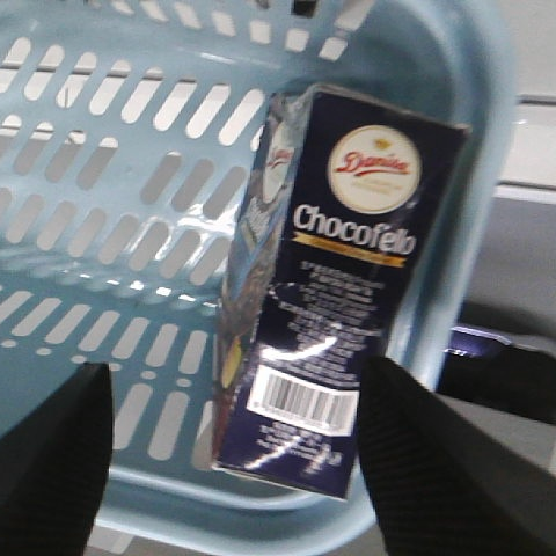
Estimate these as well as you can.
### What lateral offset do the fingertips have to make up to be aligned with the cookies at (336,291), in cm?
Just about 3.2cm to the right.

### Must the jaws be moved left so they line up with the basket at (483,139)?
No.

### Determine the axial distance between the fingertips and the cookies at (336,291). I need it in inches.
Still 2.2in.

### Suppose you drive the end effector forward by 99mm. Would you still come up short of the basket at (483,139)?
No.

